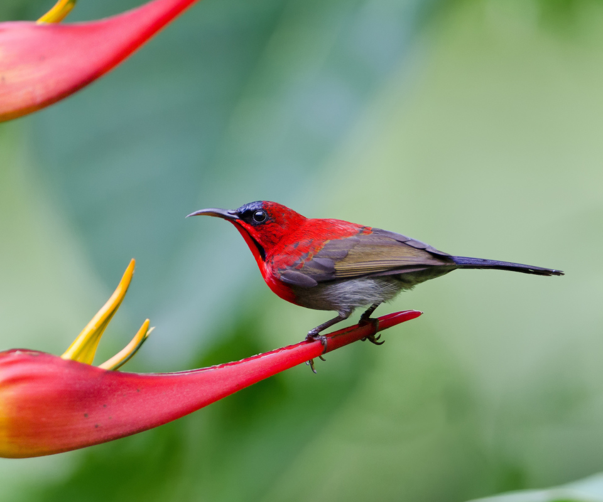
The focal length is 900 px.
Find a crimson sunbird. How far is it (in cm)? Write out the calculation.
Location: (340, 261)
Edge pixels: (192, 213), (561, 273)
Span in the image = √((561 - 192)² + (273 - 213)²) = 374 px
True span ≈ 12.0 cm
Depth = focal length × true span / span in the image = 900 × 12.0 / 374 = 28.9 cm
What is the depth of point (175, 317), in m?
0.36
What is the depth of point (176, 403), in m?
0.23
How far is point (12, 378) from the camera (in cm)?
22.9
